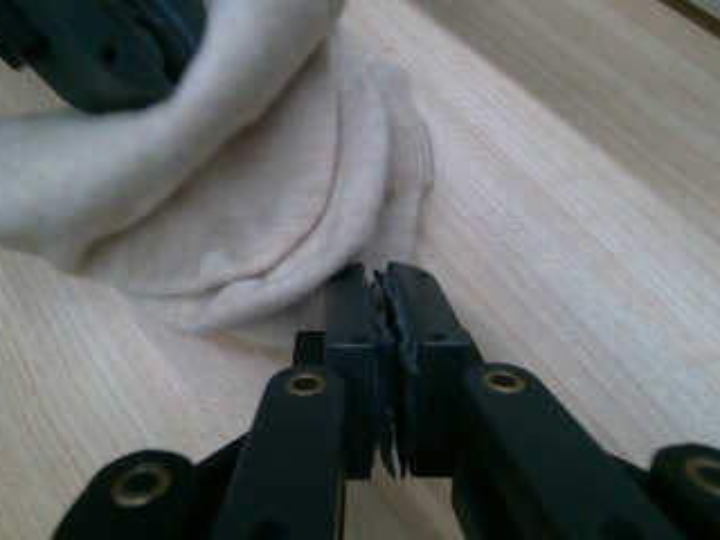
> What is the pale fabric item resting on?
A light wood-grain surface
> Work out how far point (x=615, y=140) is from the camera's viewpoint. Measure in cm. Return JSON.
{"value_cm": 12.4}
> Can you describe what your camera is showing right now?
Black gripper jaws are in front of a folded, light beige knit fabric item on a pale wood-grain surface, with another dark mechanical part at the upper left.
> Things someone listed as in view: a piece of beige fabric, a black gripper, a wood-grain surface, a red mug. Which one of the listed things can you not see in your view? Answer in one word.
Mug
> What's the depth to the point near (x=230, y=212) (cm)? Return JSON.
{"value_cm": 9.1}
